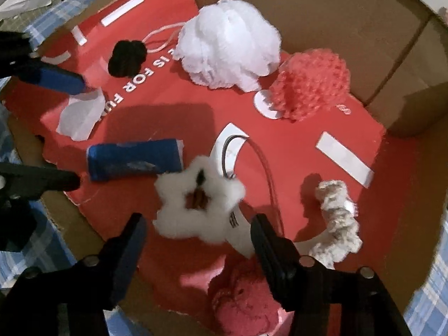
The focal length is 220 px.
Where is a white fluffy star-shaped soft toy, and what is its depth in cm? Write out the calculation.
Location: (176, 221)
Edge pixels: (157, 192), (237, 204)
Apparent size = √((237 - 157)² + (204 - 192)²) = 81 px
Actual size ≈ 5.5 cm
Distance from the camera = focal length × actual size / apparent size = 220 × 5.5 / 81 = 14.9 cm
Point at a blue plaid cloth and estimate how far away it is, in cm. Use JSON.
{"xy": [44, 255], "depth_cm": 15.0}
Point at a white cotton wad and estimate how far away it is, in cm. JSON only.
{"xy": [225, 47], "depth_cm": 14.6}
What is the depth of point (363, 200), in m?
0.149
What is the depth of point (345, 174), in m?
0.160
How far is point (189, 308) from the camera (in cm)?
12.8
